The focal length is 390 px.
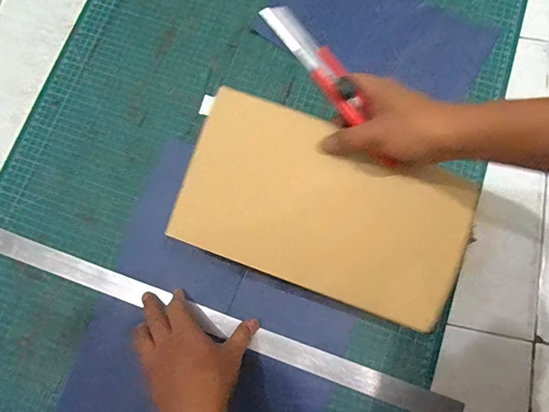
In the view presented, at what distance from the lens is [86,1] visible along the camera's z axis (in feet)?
1.846

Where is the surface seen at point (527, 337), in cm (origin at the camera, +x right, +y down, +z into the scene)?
(30.0, 15.6, 45.3)

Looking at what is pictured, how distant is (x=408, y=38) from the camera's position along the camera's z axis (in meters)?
0.534

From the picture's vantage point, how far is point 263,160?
1.326 ft

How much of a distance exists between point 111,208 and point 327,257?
0.932 feet

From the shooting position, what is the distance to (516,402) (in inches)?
17.20

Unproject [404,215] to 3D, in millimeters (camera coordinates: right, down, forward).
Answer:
(139, 10, 411)

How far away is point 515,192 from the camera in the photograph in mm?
488

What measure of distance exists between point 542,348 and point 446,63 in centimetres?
37.9

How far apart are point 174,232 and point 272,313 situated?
0.515 feet

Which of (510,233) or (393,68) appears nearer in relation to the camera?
(510,233)

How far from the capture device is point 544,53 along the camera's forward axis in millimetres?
525

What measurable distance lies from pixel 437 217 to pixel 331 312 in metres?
0.168

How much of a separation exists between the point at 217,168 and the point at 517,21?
1.529ft

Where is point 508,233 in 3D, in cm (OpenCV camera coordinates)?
(29.1, 3.4, 47.4)

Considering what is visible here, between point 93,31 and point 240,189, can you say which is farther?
point 93,31

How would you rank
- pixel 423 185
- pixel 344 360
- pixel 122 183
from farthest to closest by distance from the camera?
pixel 122 183 → pixel 344 360 → pixel 423 185

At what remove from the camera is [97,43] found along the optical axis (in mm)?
550

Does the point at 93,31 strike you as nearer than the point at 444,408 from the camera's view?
No

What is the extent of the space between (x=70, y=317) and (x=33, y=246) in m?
0.102

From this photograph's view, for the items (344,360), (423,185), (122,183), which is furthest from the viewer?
(122,183)

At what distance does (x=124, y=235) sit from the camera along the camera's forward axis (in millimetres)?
492

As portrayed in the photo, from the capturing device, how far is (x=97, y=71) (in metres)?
0.541
